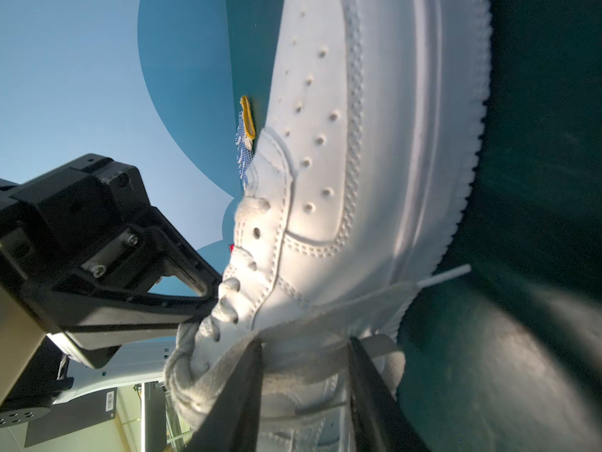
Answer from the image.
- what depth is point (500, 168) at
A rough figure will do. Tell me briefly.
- It's roughly 78 millimeters from the lens.
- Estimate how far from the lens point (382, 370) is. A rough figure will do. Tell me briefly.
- 108 millimeters, roughly.
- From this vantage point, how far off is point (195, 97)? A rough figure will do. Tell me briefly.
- About 613 millimeters.
